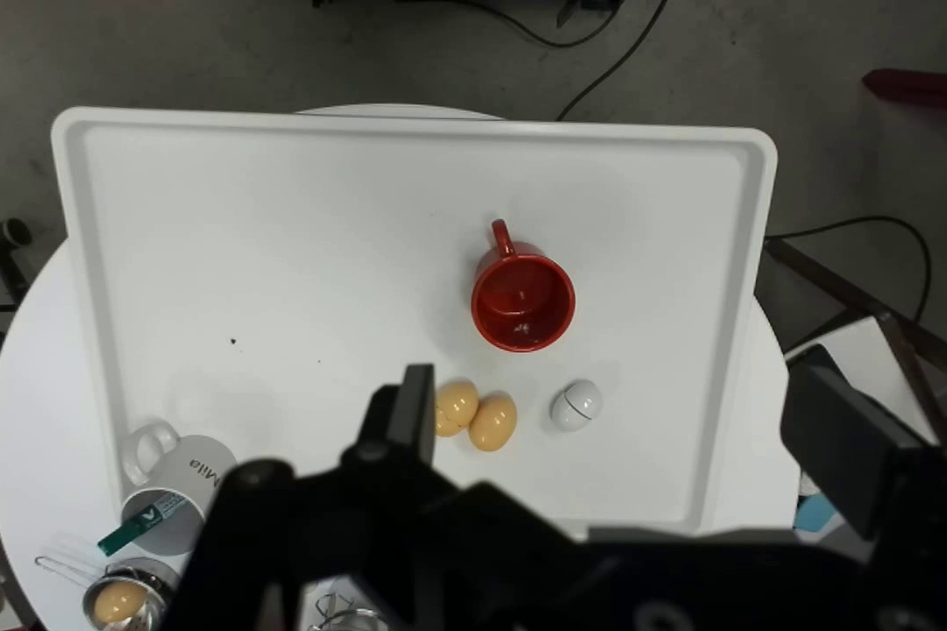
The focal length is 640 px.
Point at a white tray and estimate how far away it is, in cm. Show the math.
Position in the image: (274, 220)
Edges: (82, 309), (741, 331)
Size in pixels = √((741 − 82)² + (331 − 309)²) = 659 px
True size ≈ 65.2 cm
Distance from the camera = focal length × true size / size in pixels = 640 × 65.2 / 659 = 63.3 cm
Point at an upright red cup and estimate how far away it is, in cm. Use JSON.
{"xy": [523, 301], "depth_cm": 63.5}
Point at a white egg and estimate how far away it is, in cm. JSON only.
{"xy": [577, 406], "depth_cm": 64.6}
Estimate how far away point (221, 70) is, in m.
1.400
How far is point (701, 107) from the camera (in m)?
1.391
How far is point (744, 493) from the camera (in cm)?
72.6
